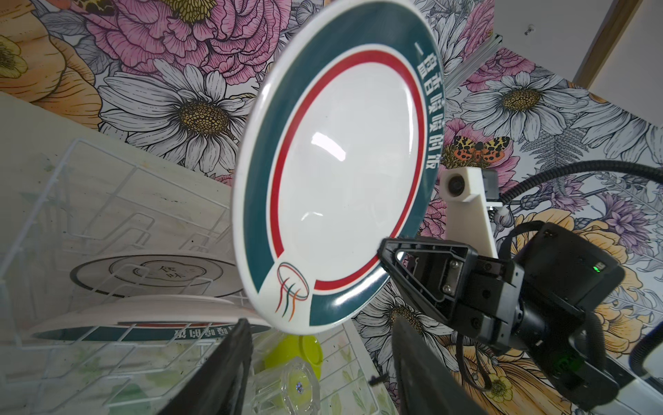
measured fingertip distance to the dish rack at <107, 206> ... 17.4 inches
fingertips to the plate at <339, 160> along approach axis ... 2.9 inches
the plate at <339, 160> L-R distance from jaws ... 0.4 inches right
